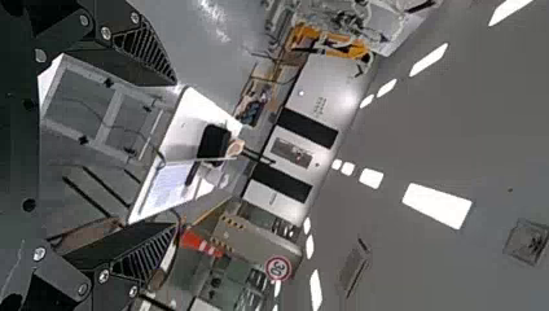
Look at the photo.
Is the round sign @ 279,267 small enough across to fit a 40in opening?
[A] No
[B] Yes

[B]

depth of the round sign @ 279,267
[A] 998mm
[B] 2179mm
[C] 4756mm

[C]

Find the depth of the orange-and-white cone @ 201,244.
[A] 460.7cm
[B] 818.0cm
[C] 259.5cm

[A]

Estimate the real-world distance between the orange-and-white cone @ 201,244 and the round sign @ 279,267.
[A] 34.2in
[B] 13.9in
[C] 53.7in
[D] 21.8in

[C]

